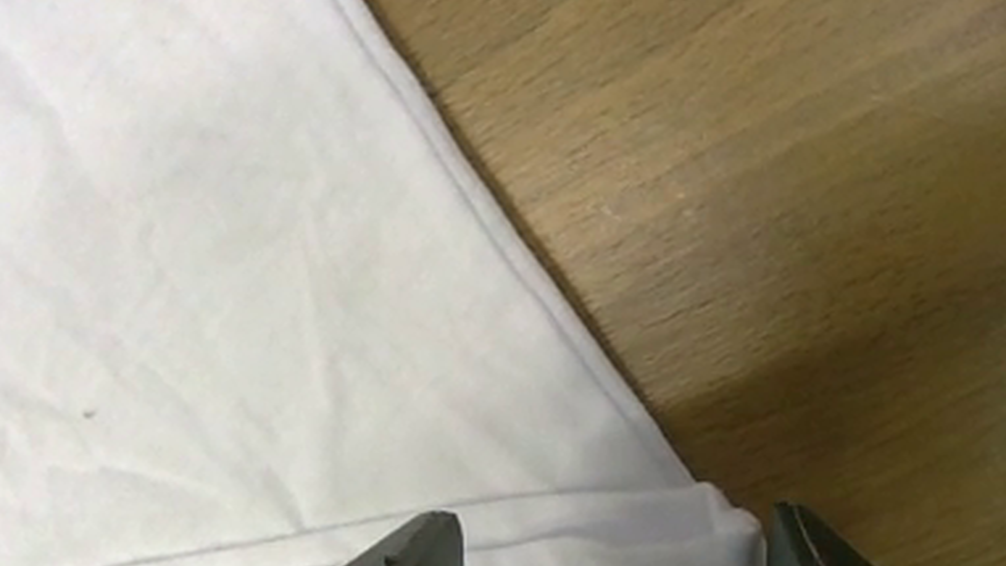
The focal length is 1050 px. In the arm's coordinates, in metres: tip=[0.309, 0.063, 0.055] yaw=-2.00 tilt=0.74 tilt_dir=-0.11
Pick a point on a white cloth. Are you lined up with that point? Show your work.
White cloth: at (172, 306)
Where the gripper would land, going straight down: (666, 481)
Offset right in the image ~ -0.095 m
Offset up in the image ~ 0.029 m
Image right, in the arm's axes = (cos(yaw), sin(yaw)) = (cos(-2.00), sin(-2.00)) = (-0.416, -0.909)
Image up, in the arm's axes = (-sin(yaw), cos(yaw)) = (0.909, -0.416)
Move = offset right * image right + offset up * image up = -0.095 * (-0.416, -0.909) + 0.029 * (0.909, -0.416) = (0.066, 0.074) m
Target = tip + move = (0.309, 0.063) + (0.066, 0.074) = (0.375, 0.137) m
Distance to move = sqrt(0.066**2 + 0.074**2) = 0.099 m
Lined up (within 0.02 m)? 0.099 >= 0.02, so no
